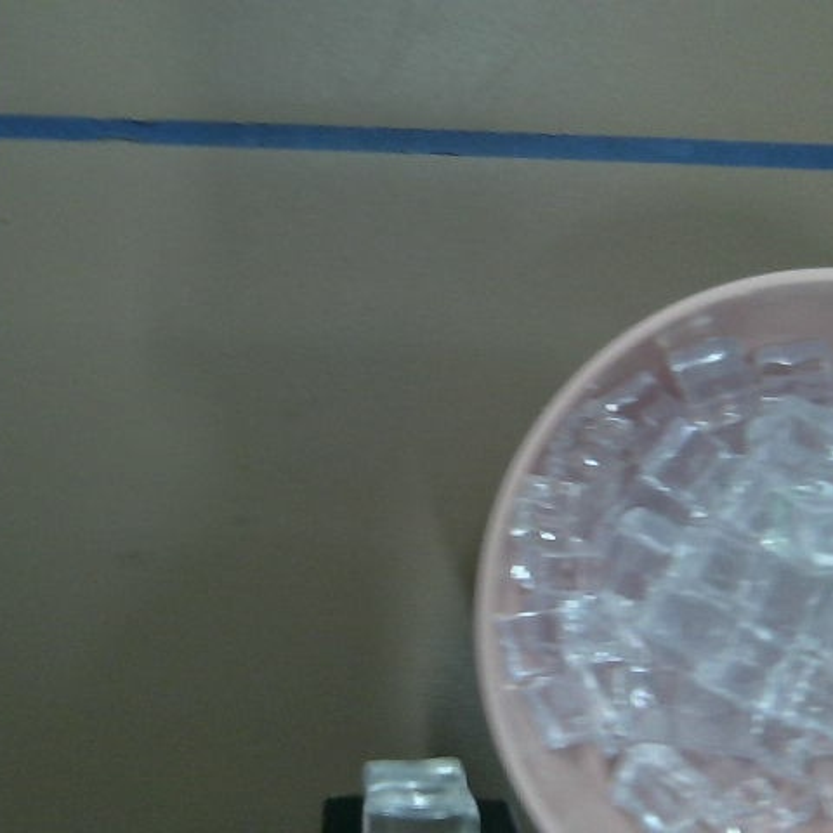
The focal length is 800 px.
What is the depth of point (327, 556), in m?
0.324
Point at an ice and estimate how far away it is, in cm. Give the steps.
Pixel: (413, 797)
Edge pixels: (365, 795), (471, 795)
Apparent size = 471 - 365 = 106 px
Real size ≈ 2.0 cm
Depth = focal length × real size / apparent size = 800 × 2.0 / 106 = 15.1 cm
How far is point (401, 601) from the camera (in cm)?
32.3
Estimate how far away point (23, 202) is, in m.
0.327
